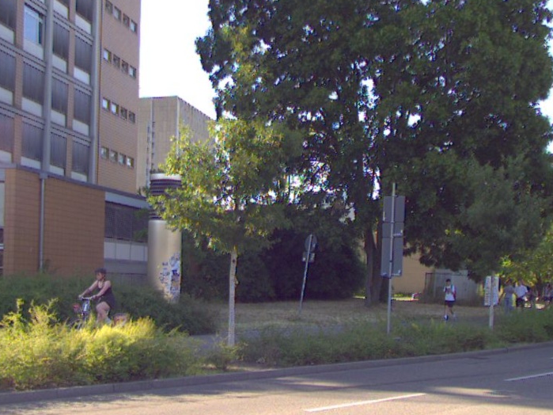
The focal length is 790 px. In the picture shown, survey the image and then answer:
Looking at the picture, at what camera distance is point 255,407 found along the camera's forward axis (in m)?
9.95

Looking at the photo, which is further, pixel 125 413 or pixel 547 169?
pixel 547 169

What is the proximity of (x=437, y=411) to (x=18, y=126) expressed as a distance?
42.8 metres

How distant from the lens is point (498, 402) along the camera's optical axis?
11073mm

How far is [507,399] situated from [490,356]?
789cm

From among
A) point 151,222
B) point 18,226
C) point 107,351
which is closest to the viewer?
point 107,351

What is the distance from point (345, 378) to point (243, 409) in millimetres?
4244

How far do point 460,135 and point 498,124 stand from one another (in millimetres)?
3993

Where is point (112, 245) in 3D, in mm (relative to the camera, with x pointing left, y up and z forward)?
(7016, -1522, 33015)

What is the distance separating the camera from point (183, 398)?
10505mm

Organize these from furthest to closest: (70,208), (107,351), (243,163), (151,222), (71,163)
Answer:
1. (71,163)
2. (70,208)
3. (151,222)
4. (243,163)
5. (107,351)

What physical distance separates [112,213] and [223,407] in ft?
79.7

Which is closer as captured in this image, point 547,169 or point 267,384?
point 267,384

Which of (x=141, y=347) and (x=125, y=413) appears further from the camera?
(x=141, y=347)

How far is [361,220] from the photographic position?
3466 centimetres

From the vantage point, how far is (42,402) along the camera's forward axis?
9889mm

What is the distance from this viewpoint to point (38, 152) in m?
50.4

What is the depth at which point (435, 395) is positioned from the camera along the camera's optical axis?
38.1ft

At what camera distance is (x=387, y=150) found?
35.4m

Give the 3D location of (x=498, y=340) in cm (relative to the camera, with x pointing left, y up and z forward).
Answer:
(-596, -352, 2190)

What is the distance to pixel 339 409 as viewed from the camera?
1003 cm

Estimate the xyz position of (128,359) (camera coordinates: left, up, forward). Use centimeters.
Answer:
(233, -229, 1207)

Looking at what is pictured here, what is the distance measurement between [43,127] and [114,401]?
143 feet
